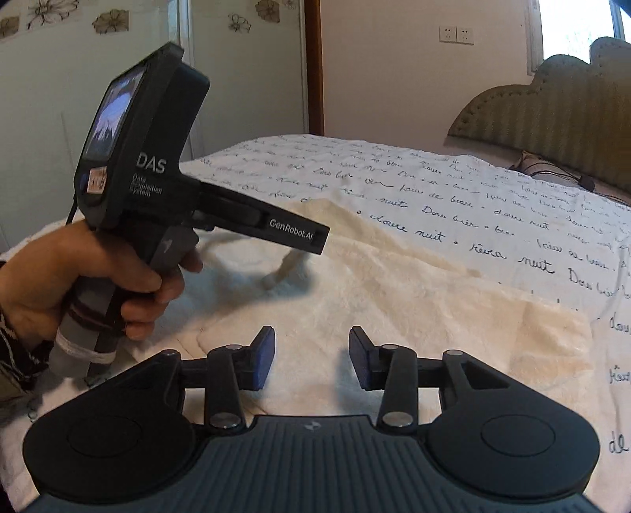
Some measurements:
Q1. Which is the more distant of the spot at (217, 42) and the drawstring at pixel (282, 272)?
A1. The spot at (217, 42).

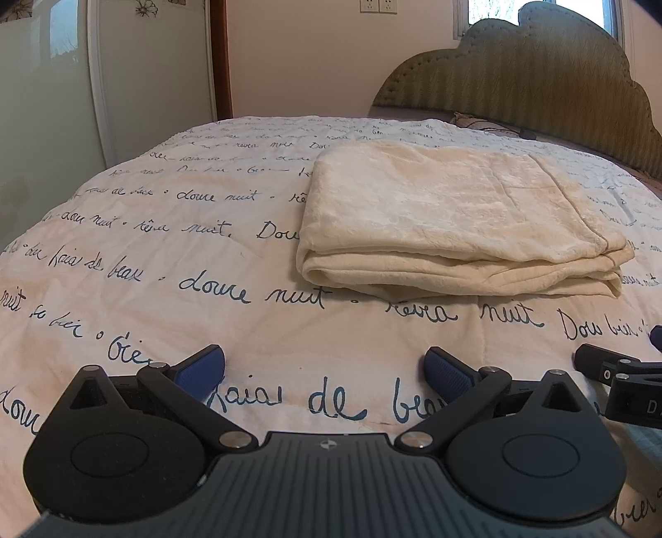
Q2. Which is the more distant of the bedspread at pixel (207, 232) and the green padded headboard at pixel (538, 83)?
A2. The green padded headboard.

